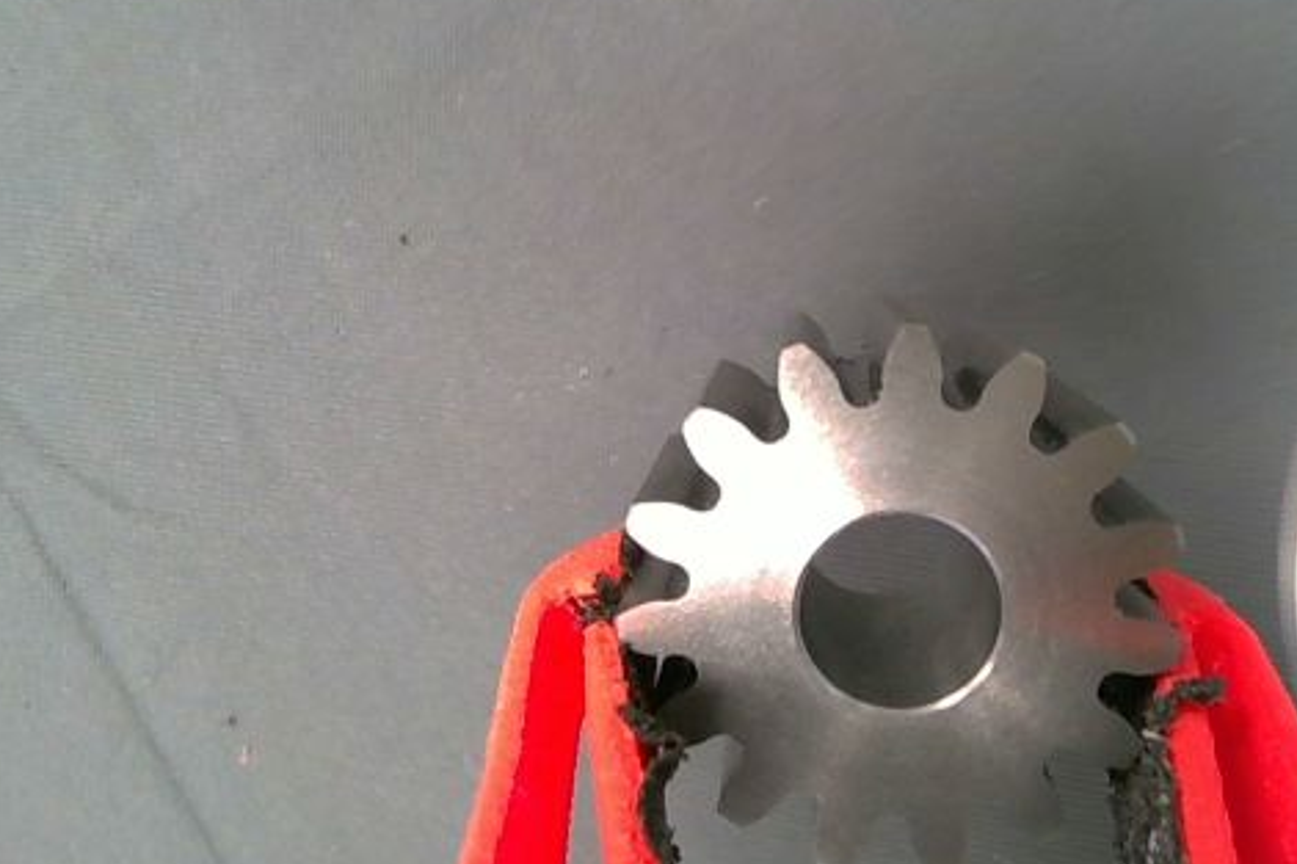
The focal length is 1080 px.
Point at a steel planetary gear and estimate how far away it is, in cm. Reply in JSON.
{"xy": [931, 732], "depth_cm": 7.7}
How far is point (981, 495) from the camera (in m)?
0.07
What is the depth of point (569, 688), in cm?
7.5
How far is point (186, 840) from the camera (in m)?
0.17
